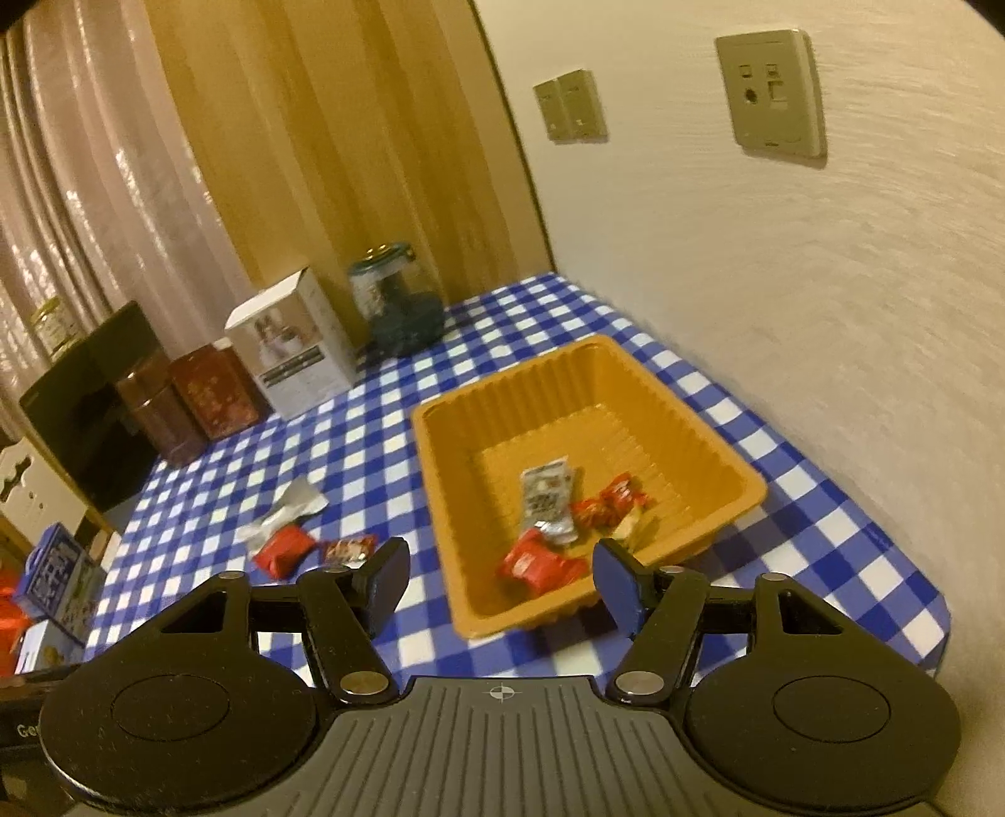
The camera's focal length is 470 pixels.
Which is the more faraway one, the box near <287, 335> or the tray?

box

Before the grasp: does the jar near <396, 299> fit within a 70 mm grip aperture? (Y/N)

N

What distance separates the jar near <396, 299> from the camera, in millimetres? Just the number.

664

how far away is the box near <287, 335> from the tray near <588, 404>
[millimetres] Just the number.

435

